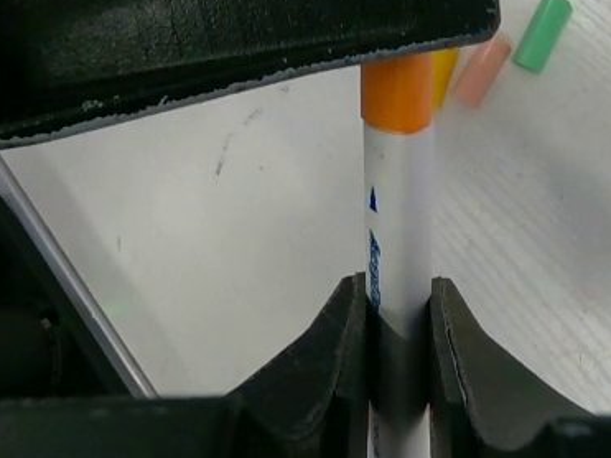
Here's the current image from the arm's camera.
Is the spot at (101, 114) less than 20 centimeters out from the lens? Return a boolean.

true

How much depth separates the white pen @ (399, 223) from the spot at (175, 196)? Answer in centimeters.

23.5 centimeters

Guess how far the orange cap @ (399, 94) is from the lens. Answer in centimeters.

11.1 centimeters

